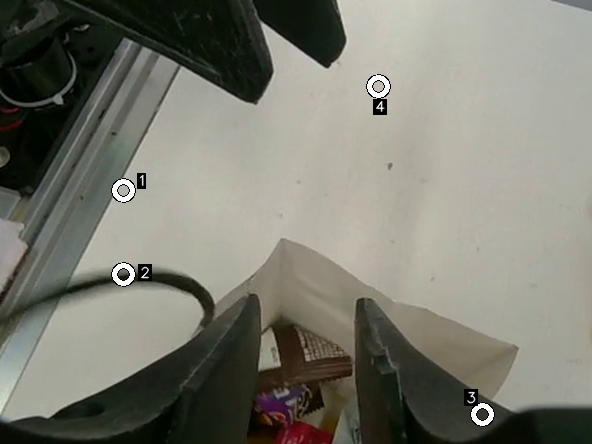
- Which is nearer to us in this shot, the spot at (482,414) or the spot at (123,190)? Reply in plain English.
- Between the spot at (482,414) and the spot at (123,190), the one closer to the camera is the spot at (482,414).
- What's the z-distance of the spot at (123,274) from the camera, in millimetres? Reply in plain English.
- Seen from the camera, the spot at (123,274) lies at a depth of 432 mm.
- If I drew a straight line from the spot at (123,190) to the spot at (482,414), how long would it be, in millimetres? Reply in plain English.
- distance from the spot at (123,190) to the spot at (482,414) is roughly 428 mm
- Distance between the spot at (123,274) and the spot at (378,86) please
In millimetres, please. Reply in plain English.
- The distance of the spot at (123,274) from the spot at (378,86) is about 280 mm.
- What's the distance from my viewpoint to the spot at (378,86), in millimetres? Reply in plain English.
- Along the camera's viewing axis, the spot at (378,86) is 519 mm out.
